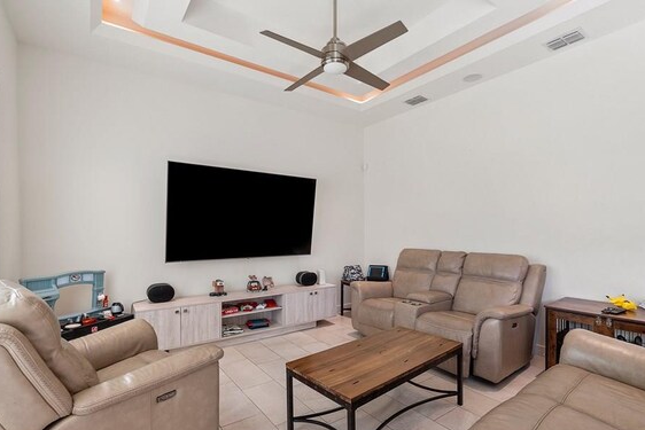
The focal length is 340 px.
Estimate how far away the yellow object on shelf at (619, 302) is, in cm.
265.8
